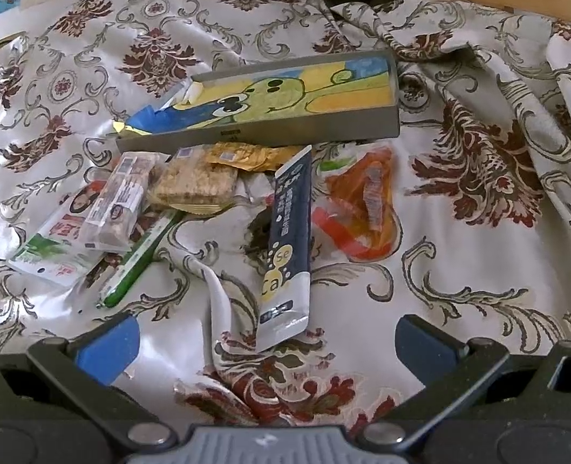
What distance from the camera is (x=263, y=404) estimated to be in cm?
19.3

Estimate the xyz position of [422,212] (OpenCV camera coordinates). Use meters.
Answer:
(0.109, -0.015, 0.305)

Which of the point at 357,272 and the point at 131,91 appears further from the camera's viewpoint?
the point at 131,91

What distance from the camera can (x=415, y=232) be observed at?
0.958ft

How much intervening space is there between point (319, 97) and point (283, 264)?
35.0 centimetres

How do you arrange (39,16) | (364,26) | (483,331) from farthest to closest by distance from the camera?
1. (39,16)
2. (364,26)
3. (483,331)

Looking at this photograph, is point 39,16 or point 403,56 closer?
point 403,56

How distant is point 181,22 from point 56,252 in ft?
1.972

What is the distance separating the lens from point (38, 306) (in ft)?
0.868

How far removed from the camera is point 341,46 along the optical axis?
662mm

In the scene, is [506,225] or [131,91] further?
[131,91]

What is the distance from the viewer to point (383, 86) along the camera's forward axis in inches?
20.80

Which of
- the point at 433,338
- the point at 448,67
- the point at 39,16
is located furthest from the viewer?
the point at 39,16

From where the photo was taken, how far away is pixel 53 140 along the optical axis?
20.61 inches

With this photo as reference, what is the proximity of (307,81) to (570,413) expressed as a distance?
59.9 centimetres

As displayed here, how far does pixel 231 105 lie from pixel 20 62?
584 millimetres

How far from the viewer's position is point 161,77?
67.3 cm

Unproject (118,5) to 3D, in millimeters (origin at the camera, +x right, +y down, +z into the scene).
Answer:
(-388, -532, 770)

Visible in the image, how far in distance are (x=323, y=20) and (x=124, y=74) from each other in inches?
16.43

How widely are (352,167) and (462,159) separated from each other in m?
0.112

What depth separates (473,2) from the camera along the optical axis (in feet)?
1.733

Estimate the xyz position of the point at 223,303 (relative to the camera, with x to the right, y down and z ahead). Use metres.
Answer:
(-0.039, 0.046, 0.250)

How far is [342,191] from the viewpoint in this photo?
1.088 feet
